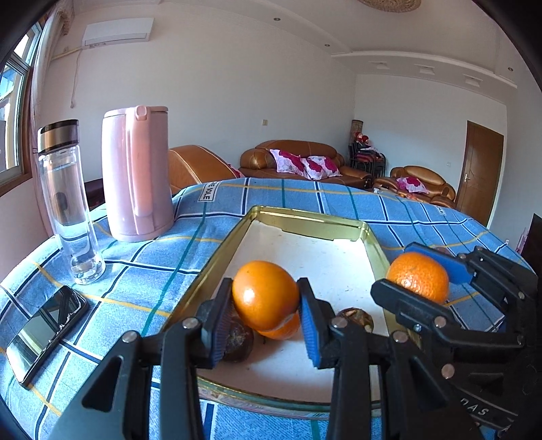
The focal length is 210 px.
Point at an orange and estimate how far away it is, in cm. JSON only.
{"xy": [264, 290], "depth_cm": 9.5}
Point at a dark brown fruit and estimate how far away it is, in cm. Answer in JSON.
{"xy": [240, 341], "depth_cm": 14.3}
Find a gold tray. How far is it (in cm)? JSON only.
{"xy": [320, 226], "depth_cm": 33.5}
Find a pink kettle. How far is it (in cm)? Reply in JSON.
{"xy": [134, 133], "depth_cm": 19.9}
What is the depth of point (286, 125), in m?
2.877
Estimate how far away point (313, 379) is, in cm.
13.1
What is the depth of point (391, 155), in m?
3.438
